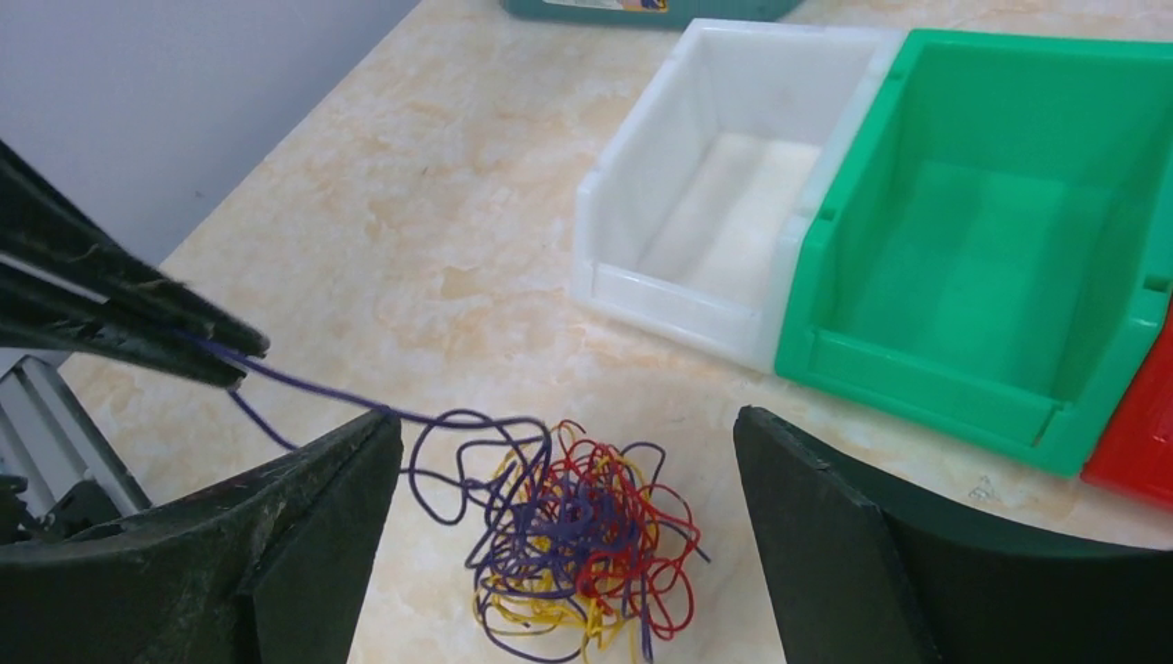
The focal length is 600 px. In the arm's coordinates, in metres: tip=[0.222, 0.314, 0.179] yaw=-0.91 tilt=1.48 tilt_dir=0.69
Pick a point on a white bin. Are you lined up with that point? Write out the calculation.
White bin: pixel (702, 190)
Spot straight below the gripper: (689, 573)
Offset right in the picture ≈ 0.034 m
Offset up in the picture ≈ 0.232 m
Picture right, in the arm's axes = (cos(yaw), sin(yaw)) = (cos(-0.91), sin(-0.91)) = (0.614, -0.790)
Picture up, in the arm's axes = (-sin(yaw), cos(yaw)) = (0.790, 0.614)
Move = offset right × picture right + offset up × picture up = 0.034 × (0.614, -0.790) + 0.232 × (0.790, 0.614) = (0.204, 0.116) m
New position = tip + move = (0.222, 0.314) + (0.204, 0.116) = (0.426, 0.430) m
Distance to move = √(0.204² + 0.116²) = 0.235 m
Lined up (within 0.02 m)? 0.235 ≥ 0.02, so no
